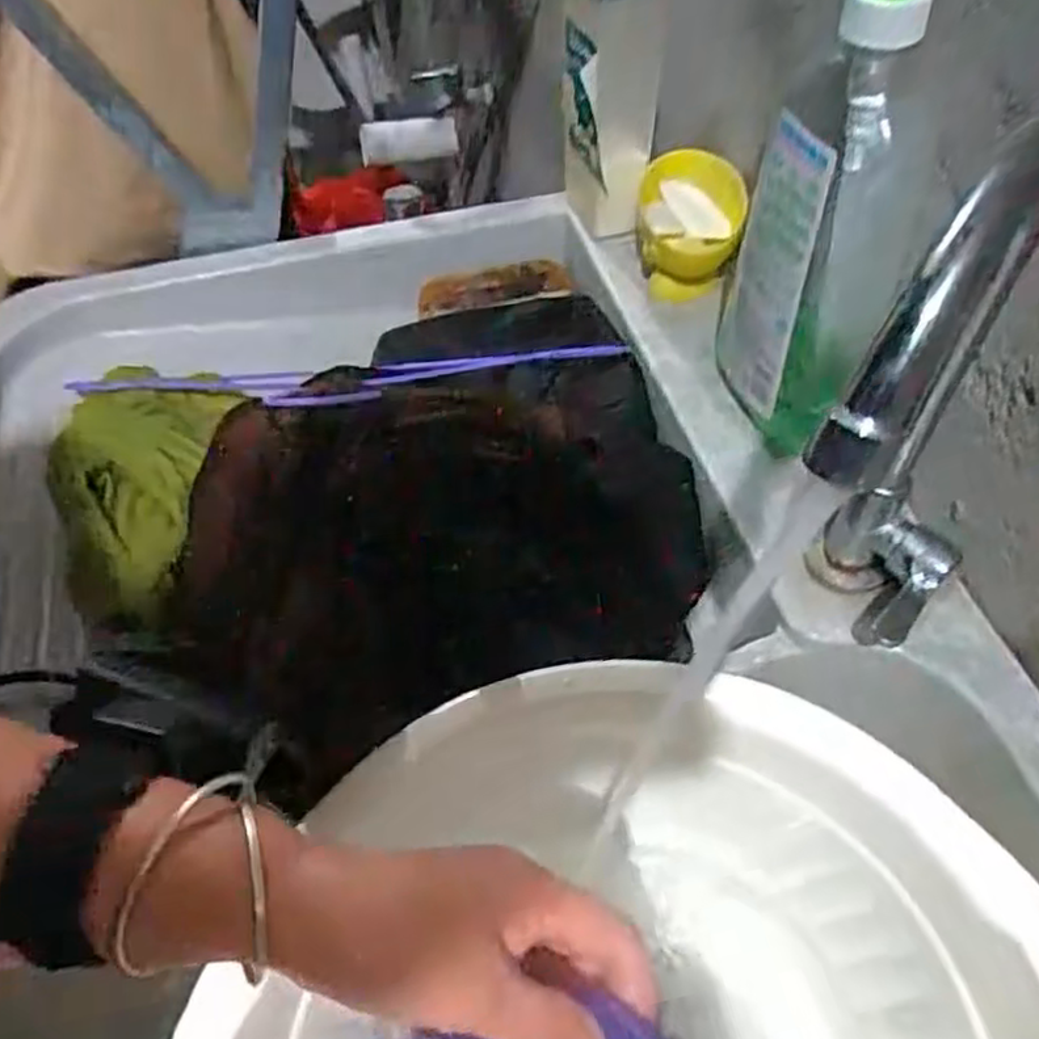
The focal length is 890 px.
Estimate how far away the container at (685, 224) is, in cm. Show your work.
Opposite edges: (689, 147), (689, 299)
True size ≈ 10.4 cm
Size in the image = 299 − 147 = 152 px
Depth = focal length × true size / size in the image = 890 × 10.4 / 152 = 60.9 cm
